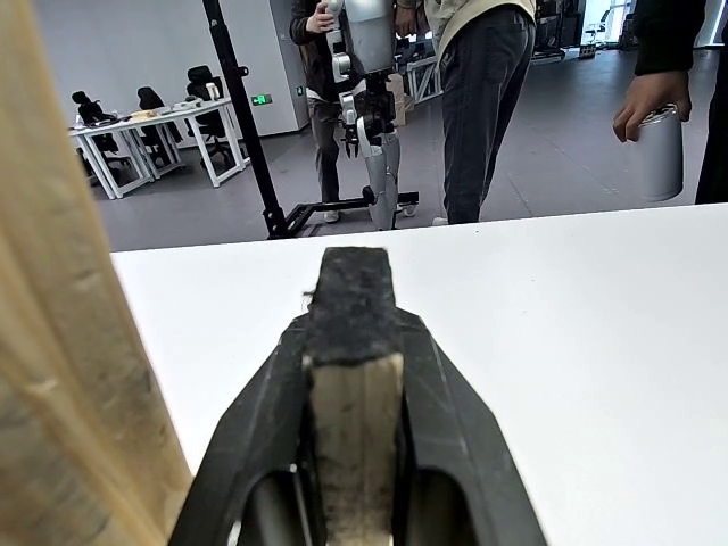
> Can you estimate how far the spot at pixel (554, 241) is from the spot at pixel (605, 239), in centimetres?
4.1 cm.
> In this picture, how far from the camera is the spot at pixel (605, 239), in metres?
0.308 m.
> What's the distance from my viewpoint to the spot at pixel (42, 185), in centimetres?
4.7 cm.
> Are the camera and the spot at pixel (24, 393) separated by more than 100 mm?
Nope.
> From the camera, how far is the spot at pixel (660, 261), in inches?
10.7 in.
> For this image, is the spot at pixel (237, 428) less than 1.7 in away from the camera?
Nope.
